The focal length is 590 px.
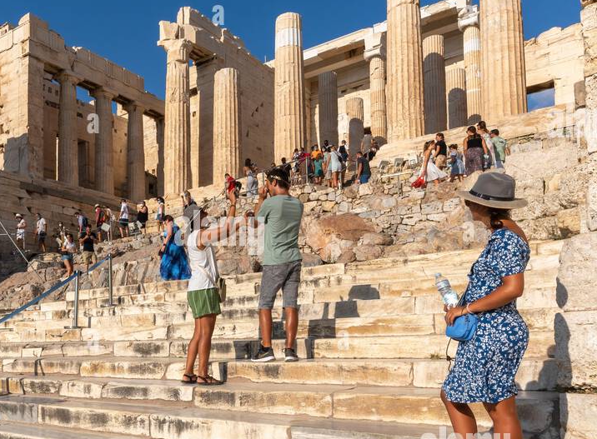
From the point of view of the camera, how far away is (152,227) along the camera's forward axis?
63.0 feet

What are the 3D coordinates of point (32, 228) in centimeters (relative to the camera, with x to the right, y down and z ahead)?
(-992, 31, 2091)

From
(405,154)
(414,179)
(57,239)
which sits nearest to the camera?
(414,179)

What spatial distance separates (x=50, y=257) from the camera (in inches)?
696

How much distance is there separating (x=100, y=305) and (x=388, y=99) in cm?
1352

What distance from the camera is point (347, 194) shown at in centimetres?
1462

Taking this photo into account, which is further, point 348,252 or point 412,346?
point 348,252

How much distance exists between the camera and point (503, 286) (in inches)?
108

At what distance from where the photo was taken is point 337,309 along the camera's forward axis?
21.2 ft

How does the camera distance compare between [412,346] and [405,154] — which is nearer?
[412,346]

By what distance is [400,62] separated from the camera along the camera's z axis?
20049 mm

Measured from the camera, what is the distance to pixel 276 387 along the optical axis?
4554 mm

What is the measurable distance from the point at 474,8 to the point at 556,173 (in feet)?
60.6

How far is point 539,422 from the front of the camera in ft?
10.3

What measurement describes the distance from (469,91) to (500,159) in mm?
11500

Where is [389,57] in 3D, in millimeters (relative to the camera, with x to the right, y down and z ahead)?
(2893, -5274, 20463)

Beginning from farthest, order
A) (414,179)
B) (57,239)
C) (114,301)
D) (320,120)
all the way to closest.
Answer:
1. (320,120)
2. (57,239)
3. (414,179)
4. (114,301)

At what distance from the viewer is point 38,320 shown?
31.8 ft

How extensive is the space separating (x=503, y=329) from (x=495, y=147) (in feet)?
37.2

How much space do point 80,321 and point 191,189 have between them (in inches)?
599

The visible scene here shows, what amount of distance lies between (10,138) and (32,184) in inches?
107

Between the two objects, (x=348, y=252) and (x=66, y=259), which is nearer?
(x=348, y=252)

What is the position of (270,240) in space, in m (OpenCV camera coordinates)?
(-0.26, 0.19, 5.24)
